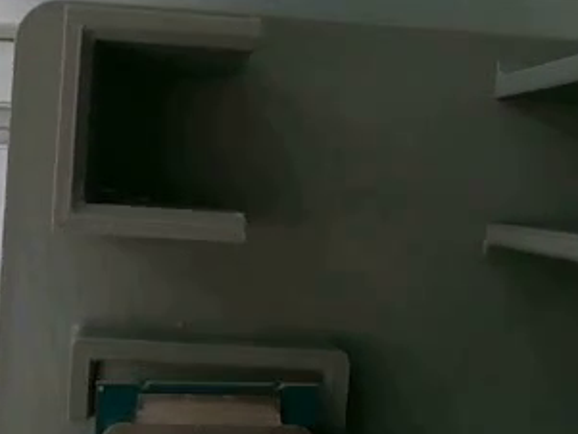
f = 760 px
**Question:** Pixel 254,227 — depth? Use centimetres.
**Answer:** 16.8 centimetres

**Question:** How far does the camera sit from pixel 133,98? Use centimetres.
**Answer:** 16.0 centimetres

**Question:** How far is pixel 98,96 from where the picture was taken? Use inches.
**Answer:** 6.2 inches

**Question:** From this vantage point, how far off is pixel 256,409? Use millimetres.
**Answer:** 152 millimetres

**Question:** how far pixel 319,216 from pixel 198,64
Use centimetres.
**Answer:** 4.4 centimetres

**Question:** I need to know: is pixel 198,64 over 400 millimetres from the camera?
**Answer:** nope

